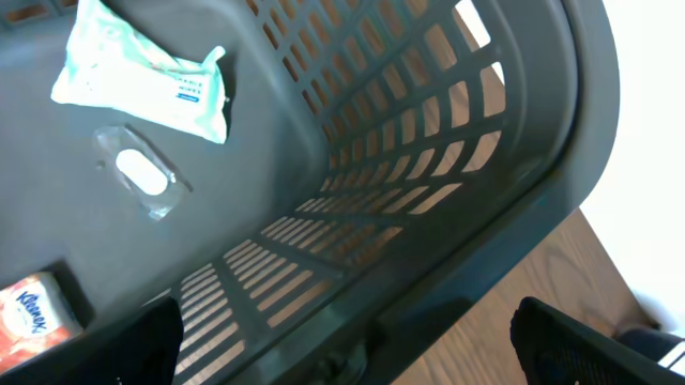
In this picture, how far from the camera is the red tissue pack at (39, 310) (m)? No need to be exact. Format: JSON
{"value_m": 0.26}
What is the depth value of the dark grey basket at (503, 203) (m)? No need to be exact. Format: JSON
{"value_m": 0.12}
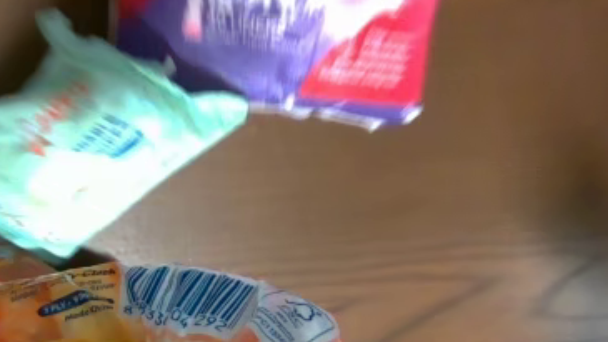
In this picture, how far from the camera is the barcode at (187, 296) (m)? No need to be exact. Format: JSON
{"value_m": 0.09}
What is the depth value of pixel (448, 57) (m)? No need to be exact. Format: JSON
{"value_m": 0.31}
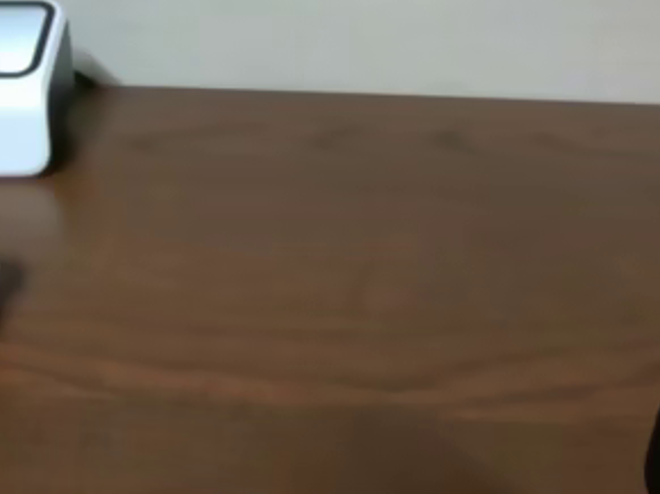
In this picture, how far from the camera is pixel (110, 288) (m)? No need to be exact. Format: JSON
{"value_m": 0.38}
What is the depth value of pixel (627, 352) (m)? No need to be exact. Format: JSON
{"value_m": 0.37}
